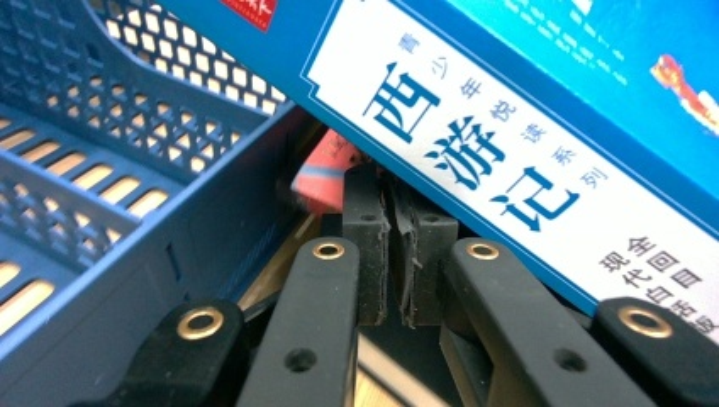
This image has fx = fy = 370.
Operator: Distance of pixel x=401, y=387 from camera < 40 cm? Write 1 for yes and 0 for no.
Robot: 1
Operator: Looking at this photo, would you say pixel x=553, y=224 is nearer to the camera than pixel x=309, y=304? Write 1 for yes and 0 for no.
Robot: 0
Operator: Is pixel x=329, y=375 nearer to the point the photo was taken from than pixel x=229, y=143? Write 1 for yes and 0 for no.
Robot: 1
Operator: Pixel x=448, y=138 is how far from the camera?
Robot: That's 8.9 cm.
Operator: How far does pixel x=243, y=334 lie from the point of view of this shot?
Robot: Roughly 6.1 cm.
